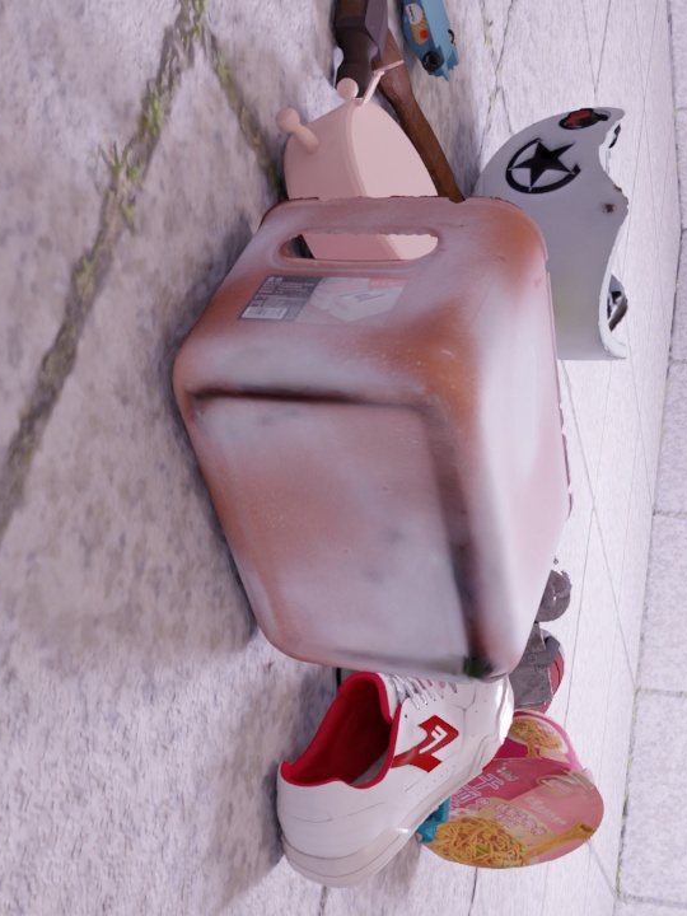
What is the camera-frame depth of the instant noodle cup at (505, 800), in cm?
110.9
